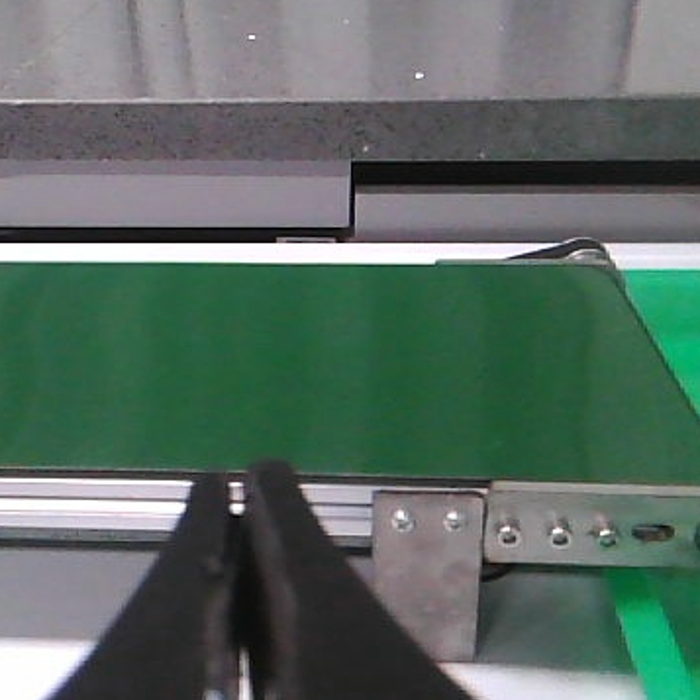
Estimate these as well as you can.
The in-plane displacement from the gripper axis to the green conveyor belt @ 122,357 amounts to 47 mm to the left and 85 mm down.
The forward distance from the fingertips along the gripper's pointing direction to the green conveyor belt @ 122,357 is 232 mm.
